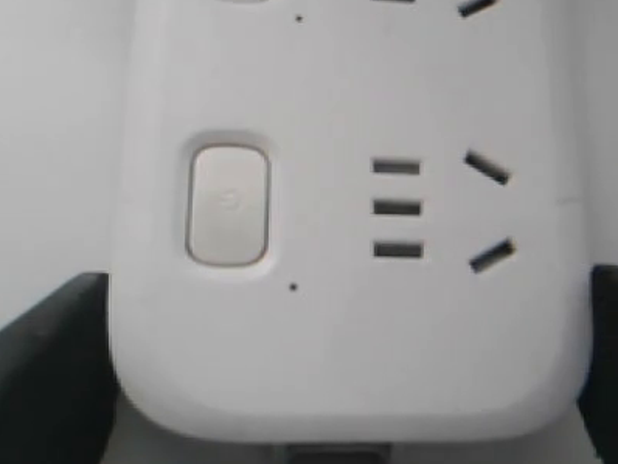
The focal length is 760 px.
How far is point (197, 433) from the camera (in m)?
0.101
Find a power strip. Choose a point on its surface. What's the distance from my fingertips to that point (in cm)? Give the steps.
Where the fingertips would meet: at (352, 356), depth ≈ 12.0 cm
Power strip: at (350, 264), depth ≈ 10.7 cm
Forward = object depth - fingertip depth = 10.7 - 12.0 = -1.3 cm
Right of the fingertips ≈ 0.0 cm
Down from the fingertips ≈ -1.6 cm
Total distance = √(forward² + right² + down²) = √((-1.3)² + 0.0² + (-1.6)²) = 2.1 cm
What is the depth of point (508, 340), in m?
0.108
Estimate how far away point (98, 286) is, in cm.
11.5
